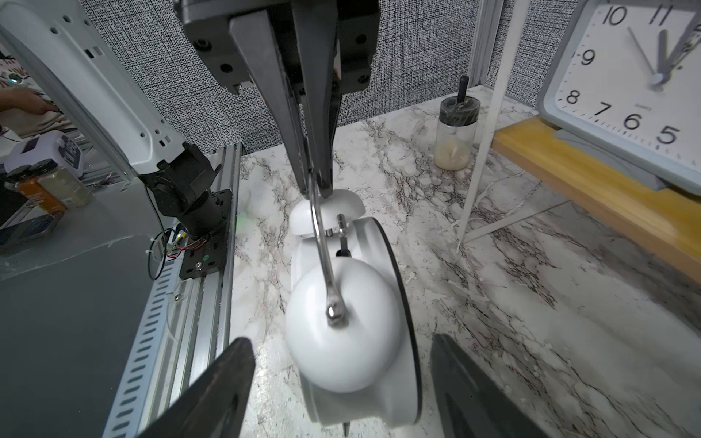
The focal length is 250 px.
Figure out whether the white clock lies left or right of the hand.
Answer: right
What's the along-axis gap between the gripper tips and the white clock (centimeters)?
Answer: 14.8
